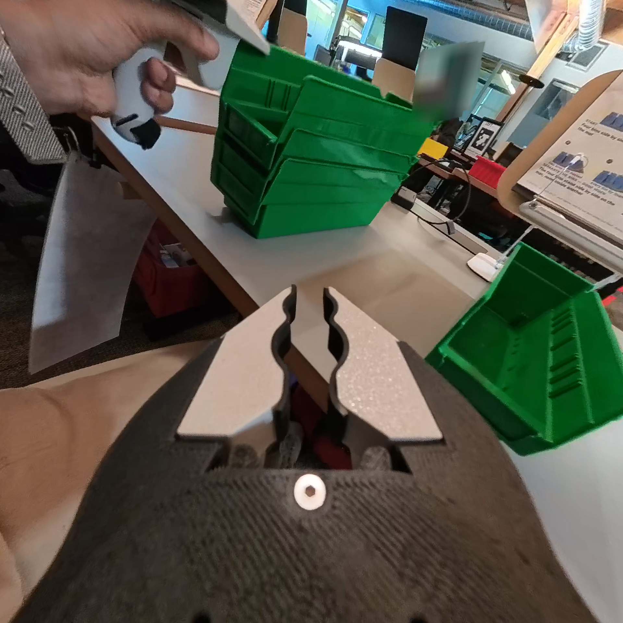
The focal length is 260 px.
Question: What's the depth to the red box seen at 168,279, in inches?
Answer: The depth is 34.7 inches.

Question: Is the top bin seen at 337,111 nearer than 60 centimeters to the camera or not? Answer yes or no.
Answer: yes

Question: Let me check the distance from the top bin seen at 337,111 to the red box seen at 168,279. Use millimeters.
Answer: approx 812 millimeters

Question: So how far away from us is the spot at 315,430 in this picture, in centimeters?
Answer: Its depth is about 73.1 centimeters.

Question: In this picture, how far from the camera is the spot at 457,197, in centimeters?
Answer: About 192.3 centimeters.

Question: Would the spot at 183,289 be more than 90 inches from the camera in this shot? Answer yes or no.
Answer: no

